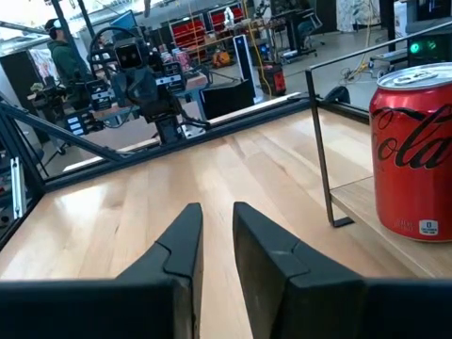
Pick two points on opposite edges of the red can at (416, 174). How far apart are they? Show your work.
Real size ≈ 12.6 cm
Endpoints: (414, 239), (420, 66)
Size in pixels = sqrt((420 - 414)^2 + (239 - 66)^2) = 173 px
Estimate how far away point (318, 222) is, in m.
0.356
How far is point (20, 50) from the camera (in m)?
3.477
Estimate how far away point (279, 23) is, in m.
3.643
